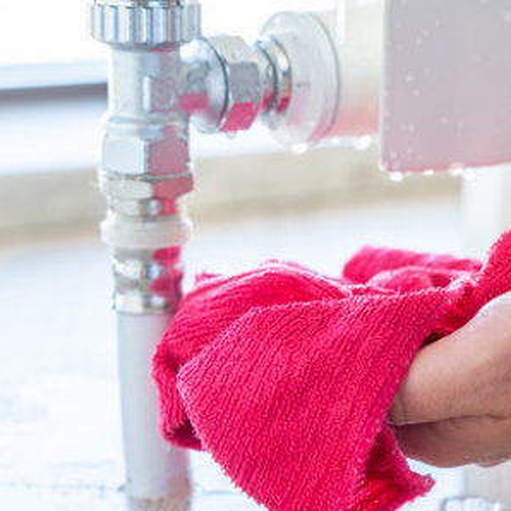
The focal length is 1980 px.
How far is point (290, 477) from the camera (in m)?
0.576
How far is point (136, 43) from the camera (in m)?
0.620
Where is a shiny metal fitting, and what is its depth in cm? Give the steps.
Location: (225, 83)
Edges: (211, 36), (239, 131)
Size in pixels = sqrt((239 - 211)^2 + (131 - 36)^2) = 99 px
Real size ≈ 3.2 cm
Depth = focal length * real size / size in pixels = 1980 * 3.2 / 99 = 64.0 cm
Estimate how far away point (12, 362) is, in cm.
80.9
